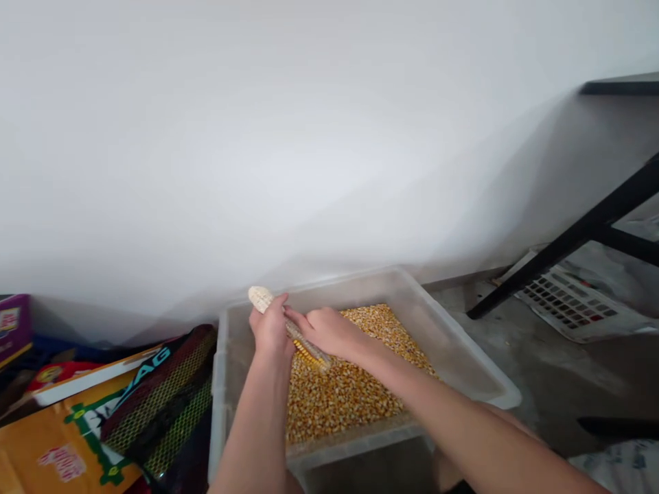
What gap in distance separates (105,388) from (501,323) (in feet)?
3.590

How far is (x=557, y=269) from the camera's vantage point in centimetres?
71.3

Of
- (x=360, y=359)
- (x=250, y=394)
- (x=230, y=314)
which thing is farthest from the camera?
(x=230, y=314)

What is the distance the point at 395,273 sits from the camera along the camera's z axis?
61.5 cm

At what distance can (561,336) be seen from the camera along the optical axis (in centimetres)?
75.6

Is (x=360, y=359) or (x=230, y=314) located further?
(x=230, y=314)

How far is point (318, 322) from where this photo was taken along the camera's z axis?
318mm

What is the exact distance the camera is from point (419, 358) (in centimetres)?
63.0

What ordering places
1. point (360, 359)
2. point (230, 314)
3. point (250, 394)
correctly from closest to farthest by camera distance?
1. point (250, 394)
2. point (360, 359)
3. point (230, 314)

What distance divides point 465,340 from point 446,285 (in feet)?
1.683

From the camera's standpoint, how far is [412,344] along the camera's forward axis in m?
0.665

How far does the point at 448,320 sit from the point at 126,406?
0.654 m

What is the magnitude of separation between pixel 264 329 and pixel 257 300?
0.067 metres

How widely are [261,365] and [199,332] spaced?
1.210 ft

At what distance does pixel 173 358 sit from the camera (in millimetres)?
451

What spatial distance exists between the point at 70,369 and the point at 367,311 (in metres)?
0.757

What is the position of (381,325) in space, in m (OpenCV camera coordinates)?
(0.164, 0.336, 0.716)

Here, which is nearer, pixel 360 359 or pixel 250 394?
pixel 250 394

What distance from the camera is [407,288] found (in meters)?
0.605

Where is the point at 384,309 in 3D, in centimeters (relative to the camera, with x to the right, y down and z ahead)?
(18.7, 29.0, 77.0)

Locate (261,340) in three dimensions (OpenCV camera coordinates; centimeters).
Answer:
(-9.3, 16.8, 28.7)

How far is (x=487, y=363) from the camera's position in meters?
0.411
